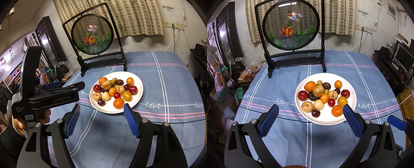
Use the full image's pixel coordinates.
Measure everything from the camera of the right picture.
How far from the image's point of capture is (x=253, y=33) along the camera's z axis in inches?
30.78

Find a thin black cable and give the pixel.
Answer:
(289, 119)

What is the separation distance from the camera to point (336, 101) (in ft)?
1.03

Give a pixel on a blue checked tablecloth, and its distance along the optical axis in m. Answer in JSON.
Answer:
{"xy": [287, 135], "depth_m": 0.228}

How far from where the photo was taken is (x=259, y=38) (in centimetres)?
82.6

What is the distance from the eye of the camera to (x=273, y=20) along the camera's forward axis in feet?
0.92

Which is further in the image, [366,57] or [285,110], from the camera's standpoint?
[366,57]

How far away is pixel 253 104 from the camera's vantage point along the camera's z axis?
0.31 m

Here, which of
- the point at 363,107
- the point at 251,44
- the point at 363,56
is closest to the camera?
the point at 363,107

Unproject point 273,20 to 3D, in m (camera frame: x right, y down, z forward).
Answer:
(-0.185, -0.308, 0.281)

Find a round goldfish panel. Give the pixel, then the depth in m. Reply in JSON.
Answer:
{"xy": [291, 24], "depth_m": 0.315}

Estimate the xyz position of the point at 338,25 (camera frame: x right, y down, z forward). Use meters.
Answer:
(0.317, -0.627, 0.673)

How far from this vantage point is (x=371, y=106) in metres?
0.27

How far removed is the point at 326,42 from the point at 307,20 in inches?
30.60

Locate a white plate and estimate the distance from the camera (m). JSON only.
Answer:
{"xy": [350, 89], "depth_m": 0.325}

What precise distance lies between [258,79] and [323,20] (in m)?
0.50

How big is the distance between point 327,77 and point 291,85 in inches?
7.15

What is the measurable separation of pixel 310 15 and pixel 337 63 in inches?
13.25

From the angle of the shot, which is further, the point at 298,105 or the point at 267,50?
the point at 267,50

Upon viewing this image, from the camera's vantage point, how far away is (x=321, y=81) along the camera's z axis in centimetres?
36.5

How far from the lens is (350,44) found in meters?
0.96
